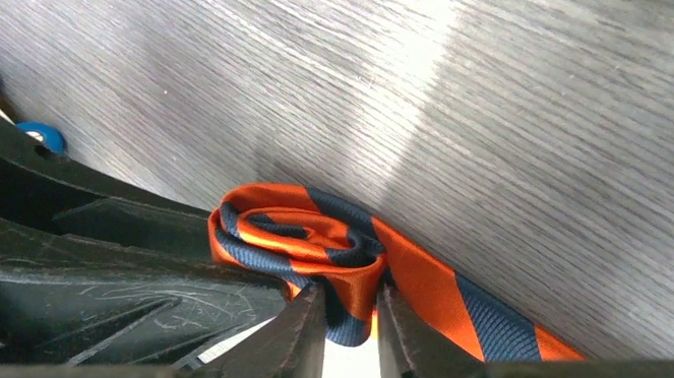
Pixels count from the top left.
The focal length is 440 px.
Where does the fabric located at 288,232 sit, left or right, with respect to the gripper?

Left.

